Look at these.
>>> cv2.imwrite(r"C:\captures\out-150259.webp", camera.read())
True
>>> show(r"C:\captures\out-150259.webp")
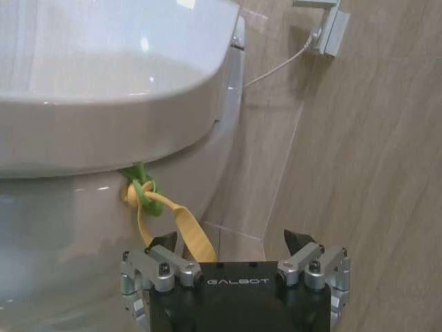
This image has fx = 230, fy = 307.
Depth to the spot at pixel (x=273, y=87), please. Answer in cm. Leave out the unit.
76.2
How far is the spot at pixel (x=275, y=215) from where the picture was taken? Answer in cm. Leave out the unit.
82.3
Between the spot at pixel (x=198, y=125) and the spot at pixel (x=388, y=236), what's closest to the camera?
spot at pixel (x=198, y=125)
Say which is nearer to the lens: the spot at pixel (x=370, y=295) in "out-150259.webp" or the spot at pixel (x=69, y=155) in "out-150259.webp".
spot at pixel (x=69, y=155) in "out-150259.webp"
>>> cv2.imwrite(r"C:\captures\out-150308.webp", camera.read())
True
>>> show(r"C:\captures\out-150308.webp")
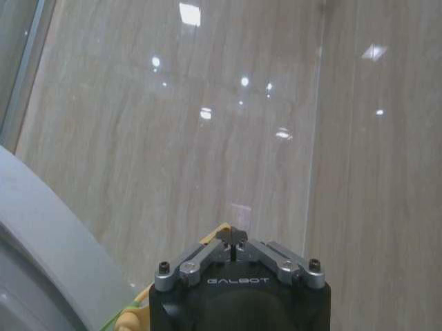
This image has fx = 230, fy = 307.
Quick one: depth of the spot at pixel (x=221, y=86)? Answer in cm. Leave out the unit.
81.5
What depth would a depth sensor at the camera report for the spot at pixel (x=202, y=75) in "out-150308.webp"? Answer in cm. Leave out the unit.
82.0
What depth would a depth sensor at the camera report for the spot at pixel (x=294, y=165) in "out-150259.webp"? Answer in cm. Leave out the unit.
75.0
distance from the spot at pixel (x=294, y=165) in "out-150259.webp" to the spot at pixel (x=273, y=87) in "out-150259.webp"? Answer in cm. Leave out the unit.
21.1
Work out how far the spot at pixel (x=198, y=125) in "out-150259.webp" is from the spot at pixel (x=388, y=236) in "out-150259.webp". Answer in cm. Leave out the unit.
31.1
